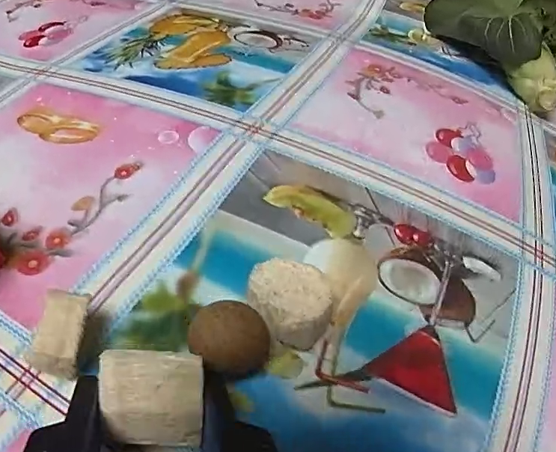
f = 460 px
How much farther than point [160, 109] is point [230, 40] from the camera? No need to be exact. Reply in plain English.
Around 7 cm deeper.

Work out how far point [288, 181] is from the camera's viewpoint. No need to be exact. Reply in plain English.
Roughly 19 cm from the viewpoint.

Check if point [476, 43] is closer to camera than point [203, 146]. Reply YES or NO.
NO

Between point [523, 302] and point [240, 138], what's closest to the camera? Reply in plain English.
It's point [523, 302].

how far is point [160, 109] from point [240, 138] in real life
No need to be exact. Reply in plain English.
Roughly 5 cm.

What's the as-the-crow-flies distance from point [230, 40] to point [476, 43]? No need to be exact. Reply in plain English.
My estimate is 19 cm.

